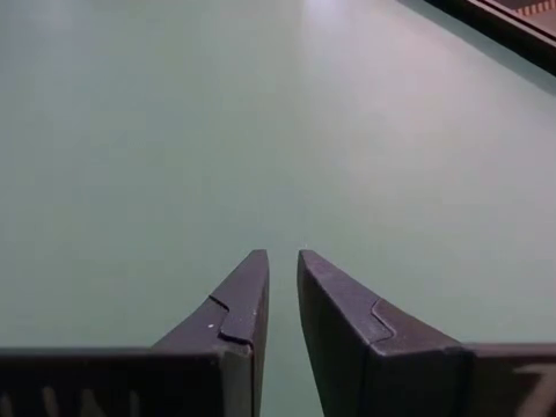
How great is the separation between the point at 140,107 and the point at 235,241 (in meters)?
0.10

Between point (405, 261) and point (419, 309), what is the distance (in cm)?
2.2

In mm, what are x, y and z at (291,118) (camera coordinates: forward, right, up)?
(213, 7, 51)

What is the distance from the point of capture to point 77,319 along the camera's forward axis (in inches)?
5.21

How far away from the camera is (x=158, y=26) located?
265mm

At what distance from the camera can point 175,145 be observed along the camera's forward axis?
0.630 feet

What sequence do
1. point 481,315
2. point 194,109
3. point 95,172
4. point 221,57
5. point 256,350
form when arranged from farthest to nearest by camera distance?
point 221,57 → point 194,109 → point 95,172 → point 481,315 → point 256,350

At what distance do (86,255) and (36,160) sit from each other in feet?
0.21

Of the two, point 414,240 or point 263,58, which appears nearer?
point 414,240

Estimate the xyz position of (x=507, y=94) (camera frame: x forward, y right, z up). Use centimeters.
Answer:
(24.7, 14.7, 7.3)

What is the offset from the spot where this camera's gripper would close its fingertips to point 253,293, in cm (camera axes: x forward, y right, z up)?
(-3.4, -0.9, 0.2)

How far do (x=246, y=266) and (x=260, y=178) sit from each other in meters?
0.10

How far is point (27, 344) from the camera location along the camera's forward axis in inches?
4.91

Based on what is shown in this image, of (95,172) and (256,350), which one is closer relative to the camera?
(256,350)

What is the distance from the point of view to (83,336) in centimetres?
12.9

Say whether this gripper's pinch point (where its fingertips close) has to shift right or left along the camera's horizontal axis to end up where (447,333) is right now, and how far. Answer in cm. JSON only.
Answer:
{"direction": "right", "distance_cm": 6.0}

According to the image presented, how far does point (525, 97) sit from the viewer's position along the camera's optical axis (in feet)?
0.81

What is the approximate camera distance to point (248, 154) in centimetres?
19.3

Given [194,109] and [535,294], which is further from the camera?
[194,109]

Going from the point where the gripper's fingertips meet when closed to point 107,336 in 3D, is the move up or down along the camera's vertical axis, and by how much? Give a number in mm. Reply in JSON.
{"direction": "down", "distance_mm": 27}

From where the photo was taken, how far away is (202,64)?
240mm

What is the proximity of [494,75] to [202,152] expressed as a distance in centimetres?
20.5

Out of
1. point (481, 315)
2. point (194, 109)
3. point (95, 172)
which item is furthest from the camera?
point (194, 109)

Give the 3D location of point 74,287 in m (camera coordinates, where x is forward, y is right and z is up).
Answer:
(0.139, -0.078, -0.031)

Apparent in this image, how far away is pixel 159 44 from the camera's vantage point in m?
0.25

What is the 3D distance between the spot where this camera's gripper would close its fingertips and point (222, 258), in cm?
5.2

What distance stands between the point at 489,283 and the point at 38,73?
0.27 meters
